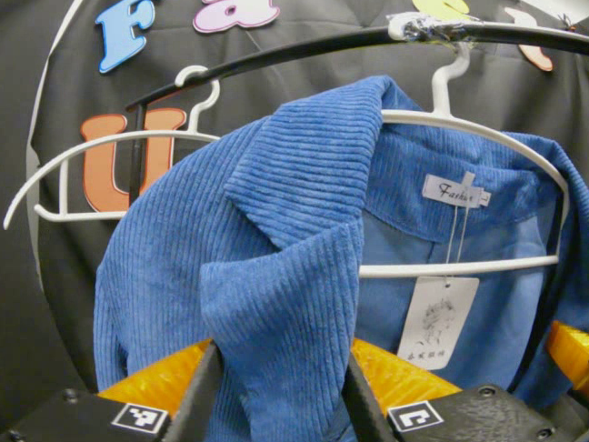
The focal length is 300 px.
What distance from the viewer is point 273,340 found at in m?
0.11

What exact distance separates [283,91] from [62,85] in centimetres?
60.9

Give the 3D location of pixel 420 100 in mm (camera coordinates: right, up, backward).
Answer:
(268, 284, -521)

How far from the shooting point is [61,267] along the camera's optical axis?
59.1 centimetres

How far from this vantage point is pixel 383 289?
165mm

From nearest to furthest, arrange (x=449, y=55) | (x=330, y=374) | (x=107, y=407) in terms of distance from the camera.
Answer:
(x=107, y=407)
(x=330, y=374)
(x=449, y=55)

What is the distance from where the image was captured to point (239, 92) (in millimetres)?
528

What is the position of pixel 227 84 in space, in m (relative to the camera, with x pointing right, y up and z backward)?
(-0.135, 0.320, -0.526)

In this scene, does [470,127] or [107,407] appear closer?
[107,407]

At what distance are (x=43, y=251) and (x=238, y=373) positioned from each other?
31.84 inches

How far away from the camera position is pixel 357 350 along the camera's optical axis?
0.12 m

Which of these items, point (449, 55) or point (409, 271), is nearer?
point (409, 271)

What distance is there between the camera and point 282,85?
20.62 inches

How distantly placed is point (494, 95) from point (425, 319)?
687mm

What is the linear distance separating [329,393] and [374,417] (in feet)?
0.12

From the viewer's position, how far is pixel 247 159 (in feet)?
0.40

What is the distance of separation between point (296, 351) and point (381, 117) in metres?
0.12

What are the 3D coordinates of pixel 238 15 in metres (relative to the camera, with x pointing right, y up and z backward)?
(-0.120, 0.529, -0.495)

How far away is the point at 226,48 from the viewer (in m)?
0.51

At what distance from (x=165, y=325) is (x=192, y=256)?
0.143 feet

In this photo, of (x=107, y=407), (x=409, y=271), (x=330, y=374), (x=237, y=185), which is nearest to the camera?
(x=107, y=407)

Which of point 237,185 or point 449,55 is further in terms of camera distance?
point 449,55

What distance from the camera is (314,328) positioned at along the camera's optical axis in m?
0.10
